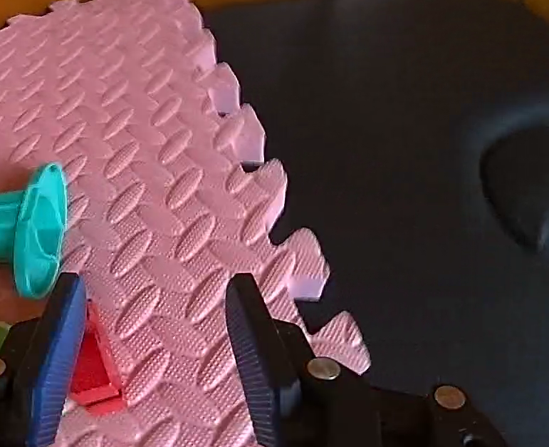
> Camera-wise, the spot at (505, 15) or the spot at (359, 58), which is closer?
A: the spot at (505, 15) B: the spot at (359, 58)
B
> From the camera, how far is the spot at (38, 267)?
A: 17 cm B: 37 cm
A
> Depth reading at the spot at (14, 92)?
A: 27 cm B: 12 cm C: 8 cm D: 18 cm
A
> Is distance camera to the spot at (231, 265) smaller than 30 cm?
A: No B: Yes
B
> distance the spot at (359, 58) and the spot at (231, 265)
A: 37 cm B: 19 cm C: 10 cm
B
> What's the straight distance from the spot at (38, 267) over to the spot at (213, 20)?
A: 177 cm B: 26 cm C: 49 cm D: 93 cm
B
